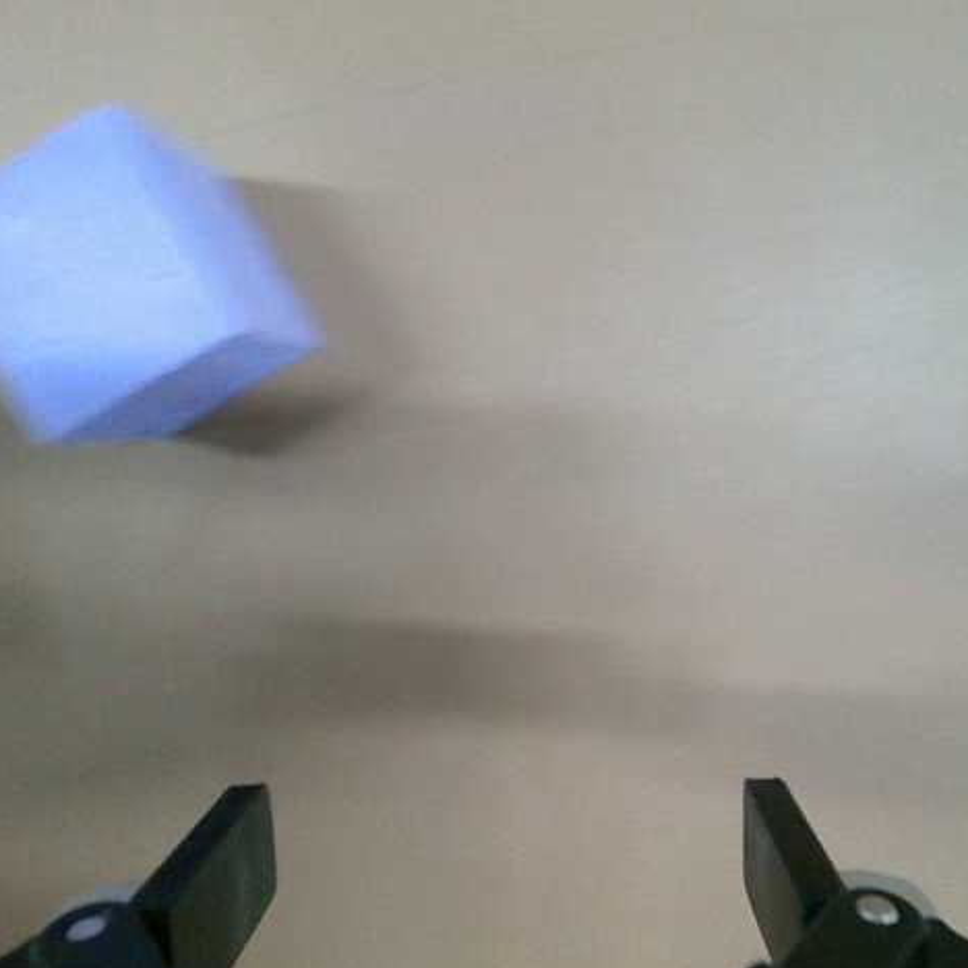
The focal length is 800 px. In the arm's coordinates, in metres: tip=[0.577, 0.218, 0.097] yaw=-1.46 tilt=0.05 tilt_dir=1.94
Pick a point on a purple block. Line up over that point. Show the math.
Purple block: pixel (110, 278)
Where the gripper would land: (543, 639)
Error right in the image ≈ -0.099 m
Error up in the image ≈ 0.110 m
Image right, in the arm's axes = (cos(yaw), sin(yaw)) = (cos(-1.46), sin(-1.46)) = (0.111, -0.994)
Image up, in the arm's axes = (-sin(yaw), cos(yaw)) = (0.994, 0.111)
Move = error right × image right + error up × image up = -0.099 × (0.111, -0.994) + 0.110 × (0.994, 0.111) = (0.098, 0.111) m
Target = tip + move = (0.577, 0.218) + (0.098, 0.111) = (0.675, 0.329) m
Distance to move = √(0.098² + 0.111²) = 0.148 m
Already lined up (within 0.02 m)? 0.148 ≥ 0.02, so no
